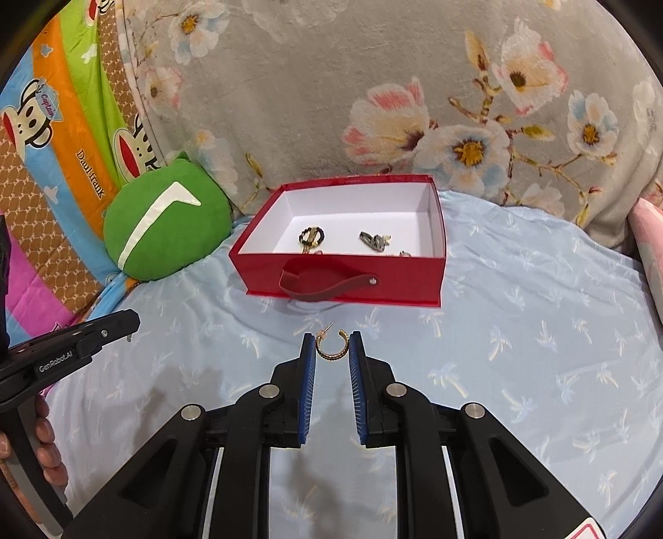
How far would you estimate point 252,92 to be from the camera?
1.333 feet

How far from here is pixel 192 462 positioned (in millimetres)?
44

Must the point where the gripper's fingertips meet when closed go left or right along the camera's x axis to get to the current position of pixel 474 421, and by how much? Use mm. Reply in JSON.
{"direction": "right", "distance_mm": 38}

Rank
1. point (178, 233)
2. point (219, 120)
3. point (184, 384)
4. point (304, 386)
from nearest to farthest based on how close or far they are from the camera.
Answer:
point (304, 386)
point (184, 384)
point (219, 120)
point (178, 233)

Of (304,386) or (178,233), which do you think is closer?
(304,386)

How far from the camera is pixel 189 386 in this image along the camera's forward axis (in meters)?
0.30

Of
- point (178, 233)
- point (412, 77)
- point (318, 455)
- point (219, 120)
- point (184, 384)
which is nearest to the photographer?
point (318, 455)

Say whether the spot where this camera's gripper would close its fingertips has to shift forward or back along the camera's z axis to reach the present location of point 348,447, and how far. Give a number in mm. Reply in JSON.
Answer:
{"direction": "forward", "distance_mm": 91}

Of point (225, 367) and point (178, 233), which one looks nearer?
point (225, 367)

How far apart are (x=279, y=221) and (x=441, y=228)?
1.114ft

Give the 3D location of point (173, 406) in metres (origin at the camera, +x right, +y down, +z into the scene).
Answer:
(-0.218, 0.174, 0.268)

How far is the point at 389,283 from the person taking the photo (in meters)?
0.35

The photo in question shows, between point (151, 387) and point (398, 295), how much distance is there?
40.3 cm

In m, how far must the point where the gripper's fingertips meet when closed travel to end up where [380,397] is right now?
0.06

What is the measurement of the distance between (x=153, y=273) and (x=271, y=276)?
0.36m

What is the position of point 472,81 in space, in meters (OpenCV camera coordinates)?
(0.248, -0.350, 0.305)

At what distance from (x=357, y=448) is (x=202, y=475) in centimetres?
21.6

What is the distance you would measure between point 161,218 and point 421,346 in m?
0.61

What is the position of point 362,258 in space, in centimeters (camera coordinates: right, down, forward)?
(3.7, -2.6, 32.6)

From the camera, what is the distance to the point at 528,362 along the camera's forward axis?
248 mm

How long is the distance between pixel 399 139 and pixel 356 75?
0.504 feet

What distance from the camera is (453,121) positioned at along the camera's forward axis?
38.2 cm

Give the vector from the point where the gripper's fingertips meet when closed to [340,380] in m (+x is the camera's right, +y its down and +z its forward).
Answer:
(0.007, 0.084, 0.158)

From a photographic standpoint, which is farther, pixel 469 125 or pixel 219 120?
pixel 219 120

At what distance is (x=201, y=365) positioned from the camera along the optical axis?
0.32 m

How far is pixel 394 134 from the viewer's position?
437mm

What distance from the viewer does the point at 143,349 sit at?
1.173 ft
